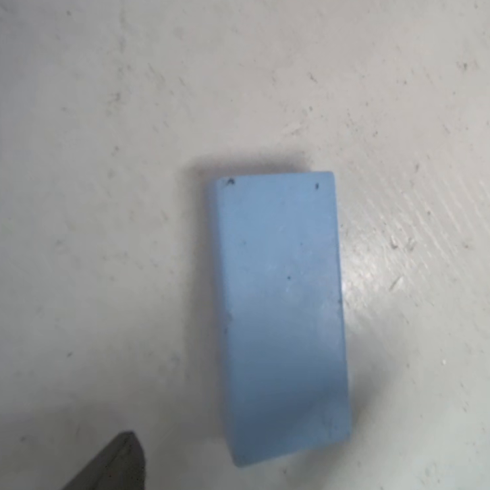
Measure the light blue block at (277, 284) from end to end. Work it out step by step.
Actual size ≈ 5.8 cm
Endpoints: (270, 175), (290, 452)
Size in pixels = √((290 - 270)² + (452 - 175)²) = 278 px
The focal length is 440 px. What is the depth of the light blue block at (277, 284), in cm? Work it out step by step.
Distance from the camera = focal length × actual size / size in pixels = 440 × 5.8 / 278 = 9.2 cm
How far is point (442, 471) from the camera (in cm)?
12.9
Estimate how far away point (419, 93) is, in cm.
12.8
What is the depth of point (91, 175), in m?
0.096
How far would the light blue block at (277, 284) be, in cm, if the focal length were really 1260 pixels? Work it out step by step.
Distance from the camera = focal length × actual size / size in pixels = 1260 × 5.8 / 278 = 26.3 cm
